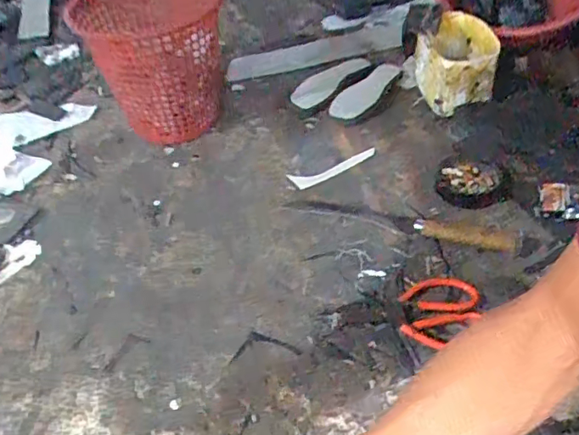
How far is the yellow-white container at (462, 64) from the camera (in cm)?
95.1
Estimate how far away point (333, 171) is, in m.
0.884
